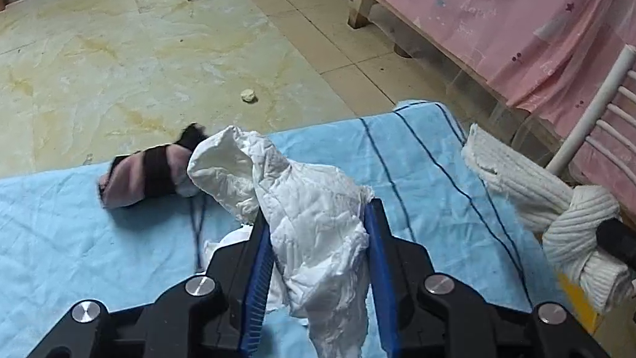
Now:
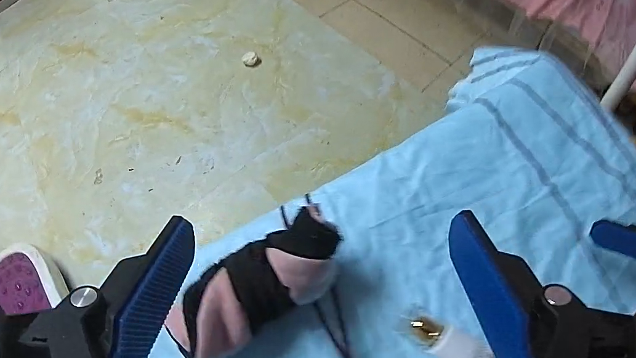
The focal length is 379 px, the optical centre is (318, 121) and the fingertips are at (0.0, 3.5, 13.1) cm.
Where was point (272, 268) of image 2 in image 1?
[166, 153]
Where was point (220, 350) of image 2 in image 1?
[120, 195]
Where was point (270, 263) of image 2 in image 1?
[167, 150]
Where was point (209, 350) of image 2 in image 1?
[113, 191]
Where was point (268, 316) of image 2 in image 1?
[158, 191]
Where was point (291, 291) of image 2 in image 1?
[173, 172]
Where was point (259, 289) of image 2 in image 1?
[157, 166]
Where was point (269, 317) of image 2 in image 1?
[159, 193]
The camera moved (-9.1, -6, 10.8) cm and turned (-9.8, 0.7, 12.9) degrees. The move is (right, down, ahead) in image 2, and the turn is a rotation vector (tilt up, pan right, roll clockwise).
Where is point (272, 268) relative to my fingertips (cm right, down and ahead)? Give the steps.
In image 1: (166, 153)
Lens distortion: small
With the camera's turn undone = (166, 153) rotated by (9.8, -0.7, -12.9) degrees = (165, 122)
Disparity in y = 122 - 268 = -146 px
Pixels from centre = 122 - 121 = 1 px
Depth = (focal length * move down - pixels from centre * move ahead) / disparity = (379 * (-6) - 1 * 10.8) / (-146) = (-2274 - 10.8) / (-146) = -2284.8 / (-146) = 15.6 cm
Right of the camera: about -2.0 cm
Down from the camera: about 6.4 cm
Offset = (right, down, depth) - fingertips = (-2.0, 6.4, 15.6) - (0.0, 3.5, 13.1) = (-2.0, 2.9, 2.5) cm
Would the fingertips close on that exact spot? no
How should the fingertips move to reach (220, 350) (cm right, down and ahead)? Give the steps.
In image 1: (120, 195)
Lens distortion: too large to triangulate
Estimated depth: about 14.1 cm
Right of the camera: about -4.3 cm
Down from the camera: about 10.1 cm
Offset = (right, down, depth) - fingertips = (-4.3, 10.1, 14.1) - (0.0, 3.5, 13.1) = (-4.3, 6.6, 1.0) cm
Would the fingertips close on that exact spot? no
